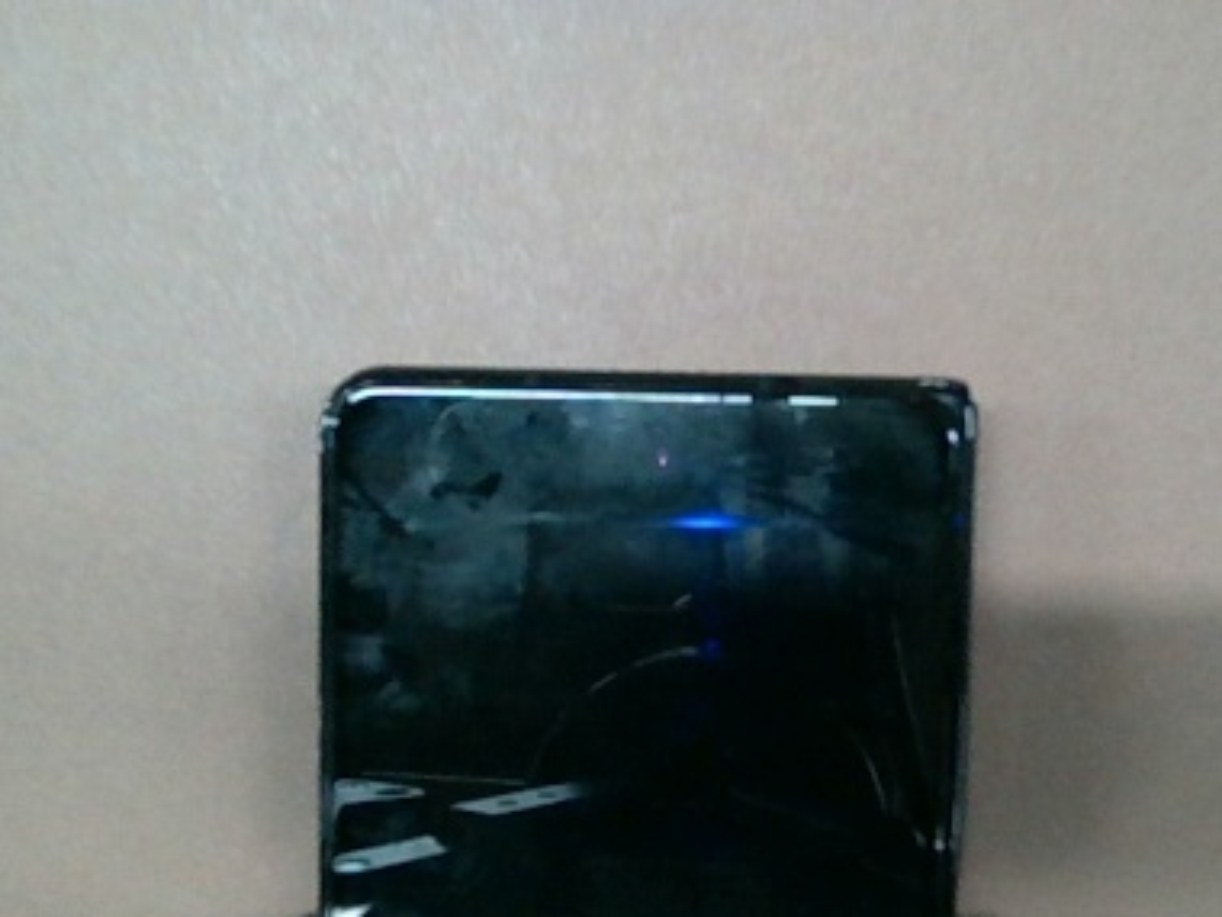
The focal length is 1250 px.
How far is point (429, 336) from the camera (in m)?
0.15
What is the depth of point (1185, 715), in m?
0.15
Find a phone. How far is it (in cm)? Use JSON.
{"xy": [644, 619], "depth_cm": 12.8}
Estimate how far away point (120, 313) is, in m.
0.15
